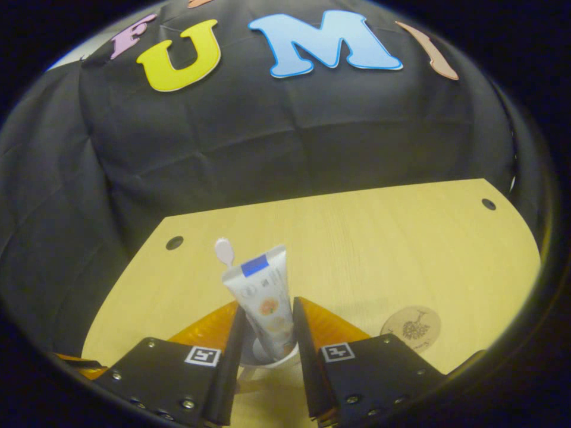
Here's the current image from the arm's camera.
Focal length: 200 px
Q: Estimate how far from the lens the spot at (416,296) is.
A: Approx. 18.2cm
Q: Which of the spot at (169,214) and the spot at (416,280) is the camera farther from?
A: The spot at (169,214)
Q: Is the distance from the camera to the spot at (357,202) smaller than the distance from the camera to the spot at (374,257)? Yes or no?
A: No
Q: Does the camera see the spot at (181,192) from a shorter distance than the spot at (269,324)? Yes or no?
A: No
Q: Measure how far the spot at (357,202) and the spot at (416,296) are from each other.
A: Approx. 26.5cm
